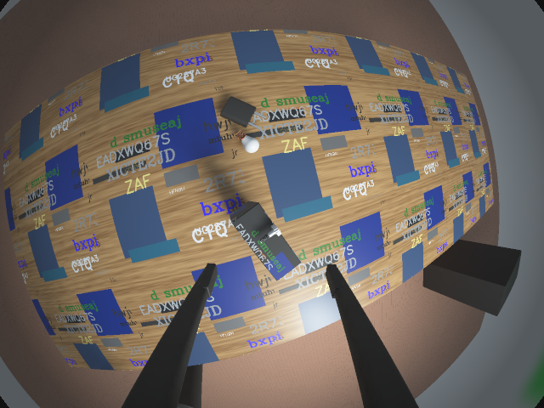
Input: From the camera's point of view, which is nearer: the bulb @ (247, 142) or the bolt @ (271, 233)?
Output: bolt
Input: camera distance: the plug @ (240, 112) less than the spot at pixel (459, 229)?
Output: yes
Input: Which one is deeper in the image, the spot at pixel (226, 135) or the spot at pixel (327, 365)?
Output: spot at pixel (327, 365)
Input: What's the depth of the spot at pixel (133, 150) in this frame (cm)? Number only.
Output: 24.4
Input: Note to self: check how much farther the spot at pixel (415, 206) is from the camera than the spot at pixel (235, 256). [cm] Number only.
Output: 8.0
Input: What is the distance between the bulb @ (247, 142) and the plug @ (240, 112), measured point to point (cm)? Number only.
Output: 4.6
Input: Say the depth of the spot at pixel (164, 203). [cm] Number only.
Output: 25.8
